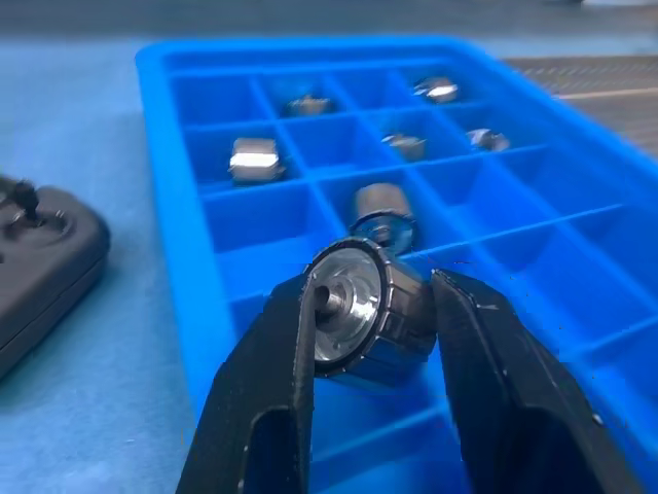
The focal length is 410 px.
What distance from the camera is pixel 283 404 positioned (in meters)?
0.058

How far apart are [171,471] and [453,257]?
0.130 meters

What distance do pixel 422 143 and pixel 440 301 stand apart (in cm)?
17.0

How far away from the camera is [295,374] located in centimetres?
6.3

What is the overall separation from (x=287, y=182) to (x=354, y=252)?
0.317 ft

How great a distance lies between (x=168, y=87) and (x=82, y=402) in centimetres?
15.0

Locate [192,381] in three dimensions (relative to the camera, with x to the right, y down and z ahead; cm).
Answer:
(-3.3, 3.3, 10.0)

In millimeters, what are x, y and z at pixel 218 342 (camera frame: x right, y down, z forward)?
(-29, 25, 108)

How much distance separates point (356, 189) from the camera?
0.199 m

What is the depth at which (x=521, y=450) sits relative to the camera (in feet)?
0.198

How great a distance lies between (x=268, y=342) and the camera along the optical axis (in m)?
0.069

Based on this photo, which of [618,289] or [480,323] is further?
[618,289]

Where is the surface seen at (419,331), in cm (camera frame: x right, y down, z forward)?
(2.1, 1.9, 9.1)

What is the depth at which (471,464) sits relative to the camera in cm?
6.9

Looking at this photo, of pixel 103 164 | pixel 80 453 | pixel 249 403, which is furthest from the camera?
pixel 103 164

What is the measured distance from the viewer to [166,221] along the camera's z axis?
0.140m

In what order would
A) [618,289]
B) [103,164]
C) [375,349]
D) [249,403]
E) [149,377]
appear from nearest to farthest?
1. [249,403]
2. [375,349]
3. [149,377]
4. [618,289]
5. [103,164]

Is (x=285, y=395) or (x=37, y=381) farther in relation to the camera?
(x=37, y=381)

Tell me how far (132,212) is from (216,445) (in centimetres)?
17.7

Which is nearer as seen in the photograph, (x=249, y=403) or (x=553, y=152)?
(x=249, y=403)

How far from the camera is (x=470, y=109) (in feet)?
0.878

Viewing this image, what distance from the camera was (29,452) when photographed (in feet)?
0.408

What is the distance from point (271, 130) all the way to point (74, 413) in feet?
0.515
